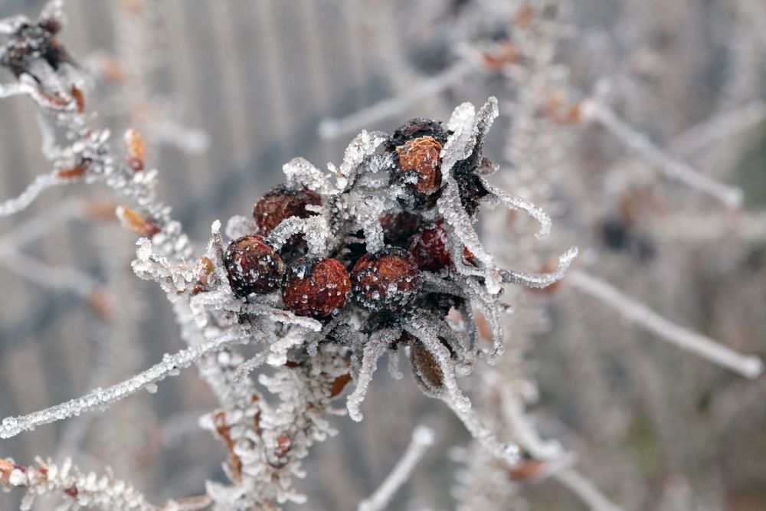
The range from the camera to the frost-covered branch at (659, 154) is 0.230 meters.
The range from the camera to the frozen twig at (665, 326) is 0.220 meters.
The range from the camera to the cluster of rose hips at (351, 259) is 0.158 meters.
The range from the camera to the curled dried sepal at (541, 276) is 0.149 meters.
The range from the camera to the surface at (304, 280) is 0.144 meters.
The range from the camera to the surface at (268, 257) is 0.144 meters.
